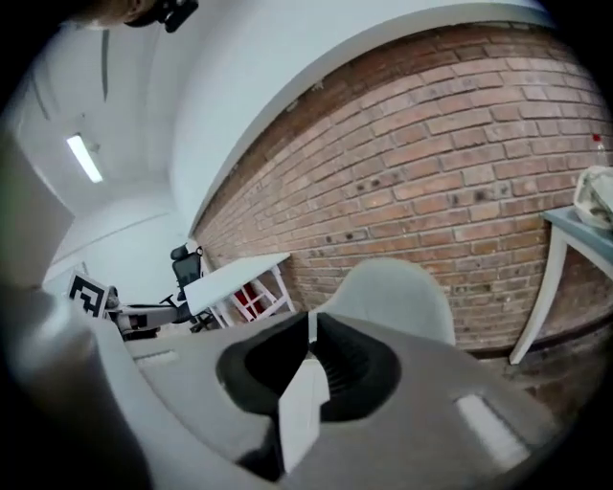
Which is nearer to us in this shot, the surface at <267, 153> or the surface at <273, 111>? Return JSON.
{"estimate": "surface at <273, 111>"}
Please tell me the depth of the surface at <329, 282> as seen from the camera. (in meters) No need to be exact. Return JSON.
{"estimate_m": 0.80}
What's the distance between the surface at <299, 107> and the surface at <305, 242>? (in meters) No need to be exact. Return JSON.
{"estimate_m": 0.68}
What's the z-distance of the surface at <317, 259> from the camera? (in meters) No need to be exact. Return JSON.
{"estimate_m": 0.79}
Report the depth value at the surface at <275, 286>. (in meters) No need to be exact. Return JSON.
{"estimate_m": 1.19}
Camera-to-surface at <305, 242> range? (in meters) No need to be exact. Return JSON.
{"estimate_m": 0.80}
